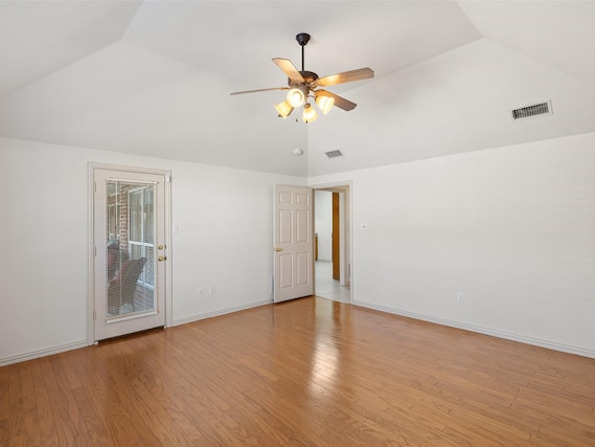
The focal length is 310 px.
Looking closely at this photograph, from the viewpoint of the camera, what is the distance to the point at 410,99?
3.54m

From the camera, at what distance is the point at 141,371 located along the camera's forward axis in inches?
119

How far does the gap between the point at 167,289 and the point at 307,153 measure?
10.2 feet

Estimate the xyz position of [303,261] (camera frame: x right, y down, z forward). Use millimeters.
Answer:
(123, 730, 5917)

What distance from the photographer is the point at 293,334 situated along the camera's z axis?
3.96 meters

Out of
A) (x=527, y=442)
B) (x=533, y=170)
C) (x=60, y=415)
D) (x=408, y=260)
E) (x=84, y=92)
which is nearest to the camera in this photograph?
(x=527, y=442)

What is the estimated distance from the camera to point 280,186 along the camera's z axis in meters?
5.50

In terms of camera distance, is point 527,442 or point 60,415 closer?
point 527,442

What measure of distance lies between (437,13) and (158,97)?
9.09ft

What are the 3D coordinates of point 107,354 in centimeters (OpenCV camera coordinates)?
(-211, 145, 342)

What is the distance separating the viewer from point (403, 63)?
3.00 meters

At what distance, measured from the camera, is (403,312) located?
4.74m

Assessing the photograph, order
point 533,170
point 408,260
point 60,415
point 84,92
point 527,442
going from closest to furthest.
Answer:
point 527,442 < point 60,415 < point 84,92 < point 533,170 < point 408,260

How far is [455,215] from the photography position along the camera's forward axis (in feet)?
13.8

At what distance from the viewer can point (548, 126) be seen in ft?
10.7

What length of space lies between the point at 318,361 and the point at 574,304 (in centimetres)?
285

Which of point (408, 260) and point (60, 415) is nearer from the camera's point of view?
point (60, 415)

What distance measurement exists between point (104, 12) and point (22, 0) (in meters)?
0.53

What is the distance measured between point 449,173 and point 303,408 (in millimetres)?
3516

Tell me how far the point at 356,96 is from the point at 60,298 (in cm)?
416

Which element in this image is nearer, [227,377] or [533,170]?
[227,377]

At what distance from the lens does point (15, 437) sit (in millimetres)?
2111

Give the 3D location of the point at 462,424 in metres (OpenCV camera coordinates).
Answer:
(1.18, 1.43, 2.16)
